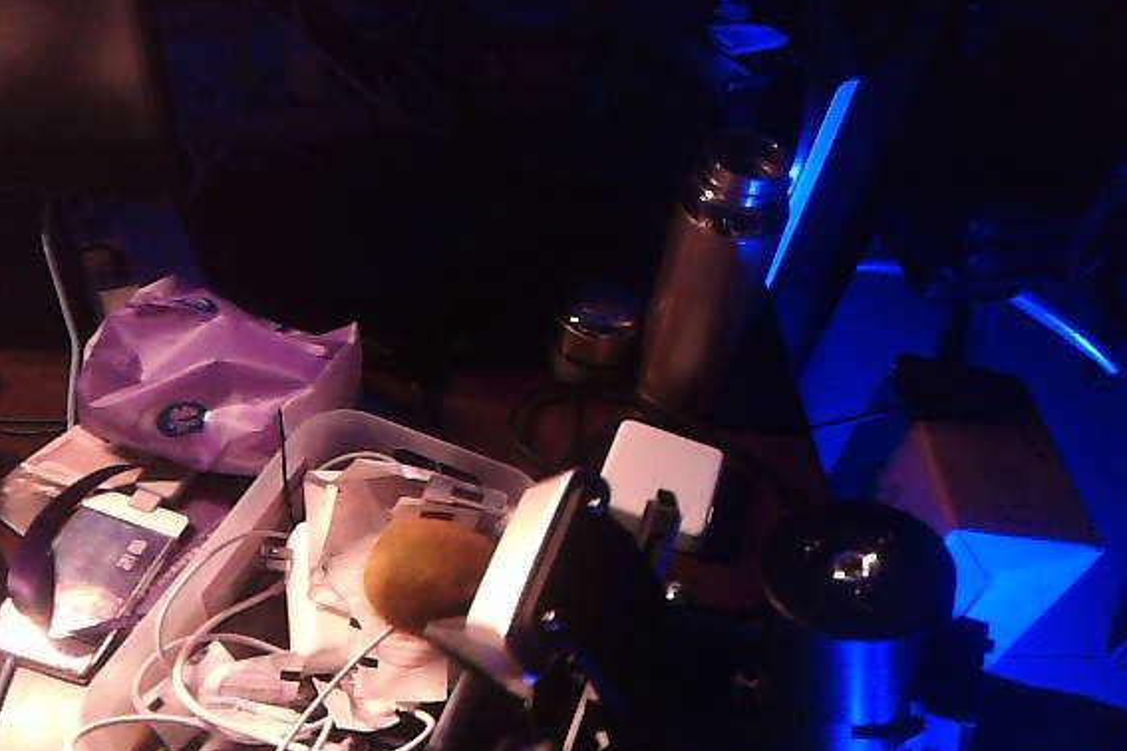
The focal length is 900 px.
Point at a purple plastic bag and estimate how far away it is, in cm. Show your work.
Location: (189, 378)
Edge pixels: (89, 347), (327, 410)
Span in the image = sqrt((327 - 89)^2 + (410 - 347)^2) = 246 px
True span: about 14.0 cm
Distance = focal length * true span / span in the image = 900 * 14.0 / 246 = 51.2 cm
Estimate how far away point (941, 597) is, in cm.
29.0
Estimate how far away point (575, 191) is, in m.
0.86
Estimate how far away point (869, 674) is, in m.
0.28
